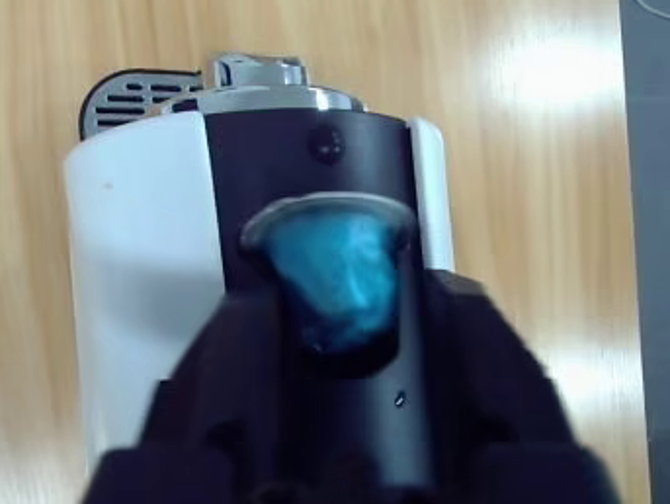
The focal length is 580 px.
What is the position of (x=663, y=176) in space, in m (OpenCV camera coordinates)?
(0.904, -0.206, 1.607)

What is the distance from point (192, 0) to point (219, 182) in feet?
0.804

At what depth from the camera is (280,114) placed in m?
0.134

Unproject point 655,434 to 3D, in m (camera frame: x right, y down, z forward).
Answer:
(0.890, 0.506, 1.548)

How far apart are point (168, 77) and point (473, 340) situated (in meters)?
0.266

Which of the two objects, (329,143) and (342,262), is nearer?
(342,262)

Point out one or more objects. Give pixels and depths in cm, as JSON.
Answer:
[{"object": "blue capsule", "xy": [336, 270], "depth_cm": 11.1}]

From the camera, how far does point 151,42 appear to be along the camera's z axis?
1.072 feet

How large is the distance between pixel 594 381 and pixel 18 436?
0.396 meters

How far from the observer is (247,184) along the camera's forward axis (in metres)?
0.131

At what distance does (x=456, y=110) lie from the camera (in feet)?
1.321

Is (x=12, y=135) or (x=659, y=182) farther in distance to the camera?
(x=659, y=182)

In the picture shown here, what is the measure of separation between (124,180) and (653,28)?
6.036 ft

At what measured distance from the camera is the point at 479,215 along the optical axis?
407 mm

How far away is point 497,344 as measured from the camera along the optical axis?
86 mm

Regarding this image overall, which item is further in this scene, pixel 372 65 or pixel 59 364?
pixel 372 65

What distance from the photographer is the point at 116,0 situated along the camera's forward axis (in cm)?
32.1

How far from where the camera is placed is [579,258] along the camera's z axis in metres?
0.442
